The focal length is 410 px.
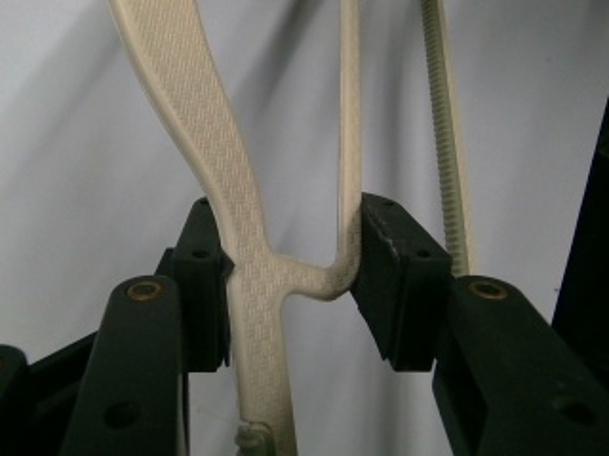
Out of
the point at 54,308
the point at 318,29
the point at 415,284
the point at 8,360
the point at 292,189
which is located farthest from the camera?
the point at 318,29

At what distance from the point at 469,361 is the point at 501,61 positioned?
17.4 centimetres

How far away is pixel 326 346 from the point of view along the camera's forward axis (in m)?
0.145

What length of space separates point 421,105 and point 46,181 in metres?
0.149

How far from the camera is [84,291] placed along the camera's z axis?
0.420 ft

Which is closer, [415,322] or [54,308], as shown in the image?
[415,322]

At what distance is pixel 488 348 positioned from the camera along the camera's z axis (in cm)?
6.4

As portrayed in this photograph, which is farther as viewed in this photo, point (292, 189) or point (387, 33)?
point (387, 33)

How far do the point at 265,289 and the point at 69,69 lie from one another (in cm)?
12.1

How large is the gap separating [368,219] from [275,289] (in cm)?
2.9

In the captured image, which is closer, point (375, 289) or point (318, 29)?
point (375, 289)

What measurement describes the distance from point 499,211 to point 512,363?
13.0 cm

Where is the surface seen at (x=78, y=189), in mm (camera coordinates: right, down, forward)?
(-77, -13, 135)

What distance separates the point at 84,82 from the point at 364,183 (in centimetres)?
11.2

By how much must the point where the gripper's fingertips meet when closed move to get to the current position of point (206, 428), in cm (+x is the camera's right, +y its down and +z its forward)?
(-3.1, 5.6, 1.4)

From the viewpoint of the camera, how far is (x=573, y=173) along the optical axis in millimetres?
192

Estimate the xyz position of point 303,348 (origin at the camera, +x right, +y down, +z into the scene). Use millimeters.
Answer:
(-1, 42, 143)

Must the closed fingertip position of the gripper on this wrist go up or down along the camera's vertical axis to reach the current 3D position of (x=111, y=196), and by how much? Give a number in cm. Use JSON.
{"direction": "up", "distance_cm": 1.8}

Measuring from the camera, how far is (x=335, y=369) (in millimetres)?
144

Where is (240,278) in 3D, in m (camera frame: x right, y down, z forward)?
(-0.013, 0.010, 0.084)

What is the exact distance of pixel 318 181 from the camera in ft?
0.524

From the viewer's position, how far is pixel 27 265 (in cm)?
12.5

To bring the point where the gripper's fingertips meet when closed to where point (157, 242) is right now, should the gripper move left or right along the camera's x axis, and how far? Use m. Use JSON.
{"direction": "left", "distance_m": 0.050}

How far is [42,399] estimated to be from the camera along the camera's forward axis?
6.1cm

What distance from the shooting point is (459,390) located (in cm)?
7.6

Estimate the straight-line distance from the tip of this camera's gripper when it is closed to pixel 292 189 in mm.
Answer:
48

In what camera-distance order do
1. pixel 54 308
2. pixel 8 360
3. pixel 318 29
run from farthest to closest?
1. pixel 318 29
2. pixel 54 308
3. pixel 8 360
